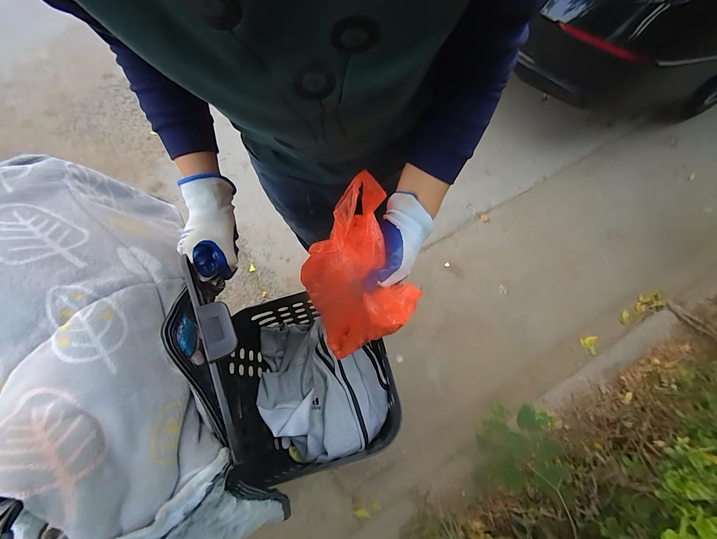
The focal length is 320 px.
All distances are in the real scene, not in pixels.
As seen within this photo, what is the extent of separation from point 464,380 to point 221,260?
1132 mm

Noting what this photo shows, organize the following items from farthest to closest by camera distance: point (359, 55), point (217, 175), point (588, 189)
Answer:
point (588, 189)
point (217, 175)
point (359, 55)

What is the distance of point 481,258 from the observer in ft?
4.877

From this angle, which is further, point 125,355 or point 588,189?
point 588,189

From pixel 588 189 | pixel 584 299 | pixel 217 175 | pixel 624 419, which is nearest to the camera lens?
pixel 217 175

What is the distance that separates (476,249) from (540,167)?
0.657m

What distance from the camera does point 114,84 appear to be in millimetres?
1982

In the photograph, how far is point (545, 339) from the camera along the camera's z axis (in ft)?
4.345

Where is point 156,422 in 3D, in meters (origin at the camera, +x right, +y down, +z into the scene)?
(-0.235, 0.177, 0.367)

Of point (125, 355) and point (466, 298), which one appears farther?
point (466, 298)

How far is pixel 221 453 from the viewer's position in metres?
0.392

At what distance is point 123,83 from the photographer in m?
1.973

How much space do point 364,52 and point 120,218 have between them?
517mm

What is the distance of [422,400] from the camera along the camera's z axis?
1261 millimetres

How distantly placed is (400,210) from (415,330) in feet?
3.328

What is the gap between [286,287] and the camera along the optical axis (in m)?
1.439

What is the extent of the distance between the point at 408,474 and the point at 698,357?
110.6 centimetres

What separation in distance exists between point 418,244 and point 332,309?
7.00 inches

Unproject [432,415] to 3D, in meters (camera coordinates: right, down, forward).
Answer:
(0.287, 0.566, 1.230)

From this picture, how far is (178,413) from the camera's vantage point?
1.273ft

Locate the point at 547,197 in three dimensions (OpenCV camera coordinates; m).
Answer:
(0.971, -0.371, 1.623)

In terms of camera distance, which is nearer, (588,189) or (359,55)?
(359,55)

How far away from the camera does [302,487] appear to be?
120.4cm
